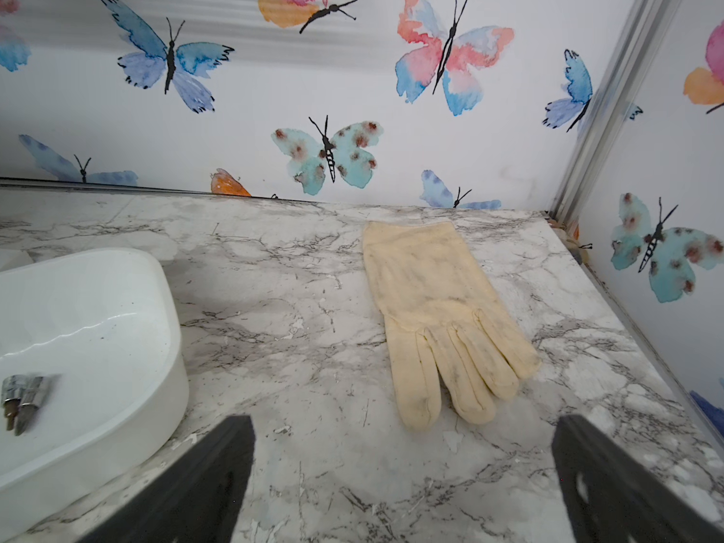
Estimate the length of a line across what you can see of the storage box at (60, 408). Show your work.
Real size ≈ 16.4 cm
Endpoints: (60, 257), (60, 510)
Size in the image = 510 - 257 = 253 px
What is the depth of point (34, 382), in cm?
23.3
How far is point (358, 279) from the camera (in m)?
0.360
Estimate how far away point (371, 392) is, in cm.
26.4
